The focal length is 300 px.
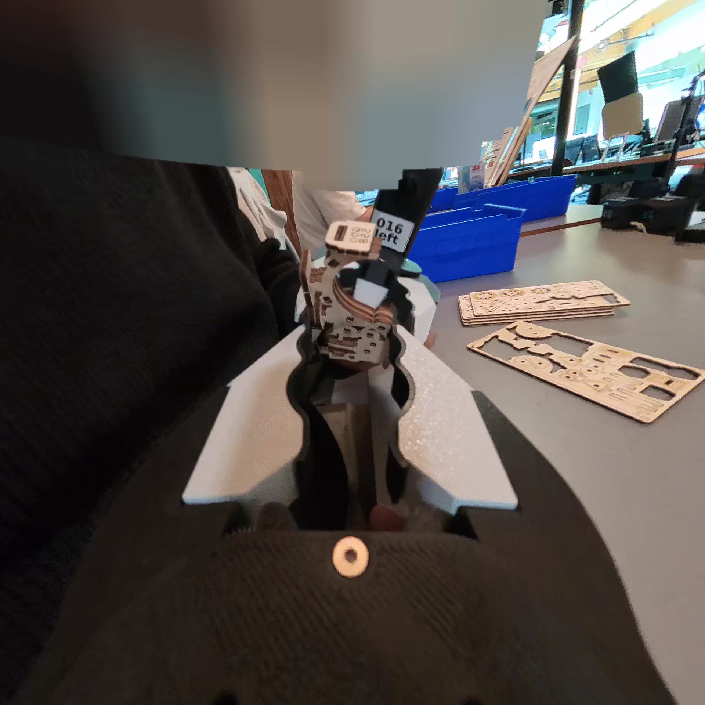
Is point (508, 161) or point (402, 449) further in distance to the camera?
point (508, 161)

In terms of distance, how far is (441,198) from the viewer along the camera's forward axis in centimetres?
154.3

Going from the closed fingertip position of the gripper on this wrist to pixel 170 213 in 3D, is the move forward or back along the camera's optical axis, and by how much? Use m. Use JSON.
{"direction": "forward", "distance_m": 0.046}

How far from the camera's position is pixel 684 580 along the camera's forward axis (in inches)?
5.27

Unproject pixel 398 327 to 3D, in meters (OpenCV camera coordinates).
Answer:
(0.020, -0.011, 0.127)

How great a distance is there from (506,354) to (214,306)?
28.7cm

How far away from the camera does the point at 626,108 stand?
6.497 feet

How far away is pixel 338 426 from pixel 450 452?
0.681ft

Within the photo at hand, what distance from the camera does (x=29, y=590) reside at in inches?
4.38

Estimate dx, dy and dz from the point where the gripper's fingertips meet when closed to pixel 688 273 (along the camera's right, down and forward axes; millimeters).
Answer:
(455, -93, 248)

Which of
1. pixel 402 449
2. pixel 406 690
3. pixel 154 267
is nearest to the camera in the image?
pixel 406 690

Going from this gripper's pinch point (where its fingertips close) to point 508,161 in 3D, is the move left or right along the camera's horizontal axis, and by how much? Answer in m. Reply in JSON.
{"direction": "right", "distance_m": 0.557}

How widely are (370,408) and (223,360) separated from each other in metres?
0.136

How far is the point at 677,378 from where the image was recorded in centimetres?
23.8

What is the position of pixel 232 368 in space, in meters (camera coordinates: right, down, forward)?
(-0.095, 0.013, 0.235)

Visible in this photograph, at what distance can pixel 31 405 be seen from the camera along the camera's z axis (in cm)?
11.2

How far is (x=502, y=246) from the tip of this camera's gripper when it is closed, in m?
0.488

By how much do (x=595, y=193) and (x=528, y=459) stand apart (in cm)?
371.0

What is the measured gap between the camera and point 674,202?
0.551m

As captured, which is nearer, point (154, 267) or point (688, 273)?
point (154, 267)

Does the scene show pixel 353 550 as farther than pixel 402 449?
No

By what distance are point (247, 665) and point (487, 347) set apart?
34.6 cm

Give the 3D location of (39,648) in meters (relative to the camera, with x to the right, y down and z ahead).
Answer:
(-0.116, 0.110, 0.110)

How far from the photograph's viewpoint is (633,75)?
187.8 cm

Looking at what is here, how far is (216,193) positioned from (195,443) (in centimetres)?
28.1

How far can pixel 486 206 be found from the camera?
658mm

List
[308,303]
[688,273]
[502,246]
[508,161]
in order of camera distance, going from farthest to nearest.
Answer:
[508,161]
[502,246]
[688,273]
[308,303]
